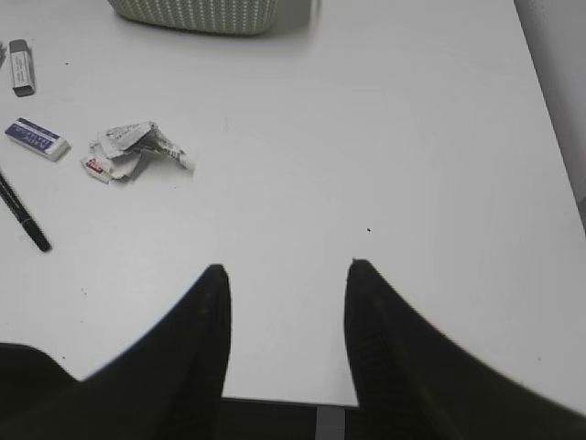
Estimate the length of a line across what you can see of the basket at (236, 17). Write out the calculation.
True size ~ 15.2 cm
Opposite edges: (124, 17), (275, 17)
Size in the image = 275 - 124 = 151 px
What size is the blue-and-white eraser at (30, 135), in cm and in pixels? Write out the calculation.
True size ~ 5.0 cm
Opposite edges: (10, 125), (63, 152)
Size in the image = sqrt((63 - 10)**2 + (152 - 125)**2) = 59 px
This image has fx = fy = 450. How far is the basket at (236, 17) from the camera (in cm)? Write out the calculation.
Distance from the camera = focal length * true size / size in the image = 450 * 15.2 / 151 = 45.3 cm
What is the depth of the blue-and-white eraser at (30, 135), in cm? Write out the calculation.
Distance from the camera = focal length * true size / size in the image = 450 * 5.0 / 59 = 38.1 cm
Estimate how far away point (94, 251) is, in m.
0.339
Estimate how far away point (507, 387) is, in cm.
6.7
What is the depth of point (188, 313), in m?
0.090
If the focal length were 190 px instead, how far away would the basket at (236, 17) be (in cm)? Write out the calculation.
Distance from the camera = focal length * true size / size in the image = 190 * 15.2 / 151 = 19.1 cm
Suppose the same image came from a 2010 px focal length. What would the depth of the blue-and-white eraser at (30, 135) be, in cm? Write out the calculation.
Distance from the camera = focal length * true size / size in the image = 2010 * 5.0 / 59 = 170.3 cm
